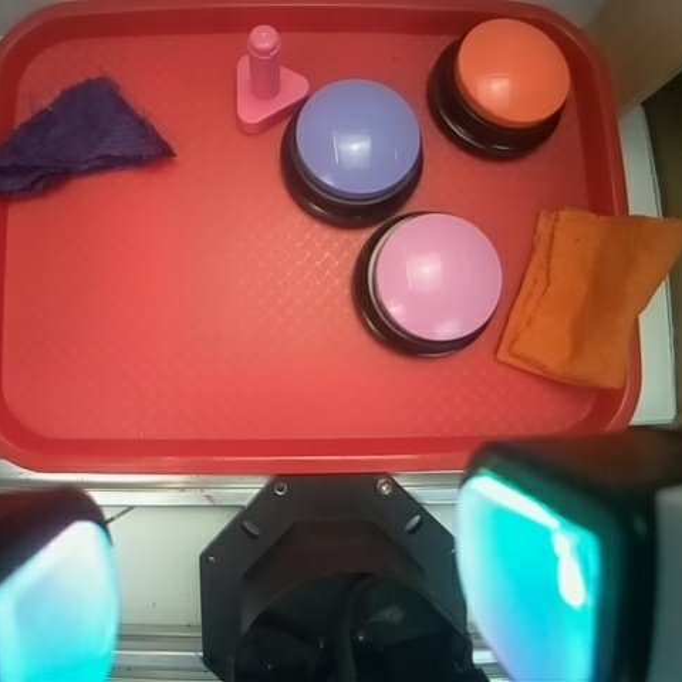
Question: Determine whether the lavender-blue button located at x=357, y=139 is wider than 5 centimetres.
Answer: yep

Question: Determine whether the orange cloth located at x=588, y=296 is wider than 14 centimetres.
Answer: nope

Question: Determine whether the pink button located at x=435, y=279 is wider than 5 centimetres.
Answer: yep

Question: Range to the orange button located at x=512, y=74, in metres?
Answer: about 0.260 metres

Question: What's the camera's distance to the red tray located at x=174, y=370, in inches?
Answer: about 11.2 inches

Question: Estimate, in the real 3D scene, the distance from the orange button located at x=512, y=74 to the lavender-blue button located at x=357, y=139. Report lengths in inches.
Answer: about 3.9 inches

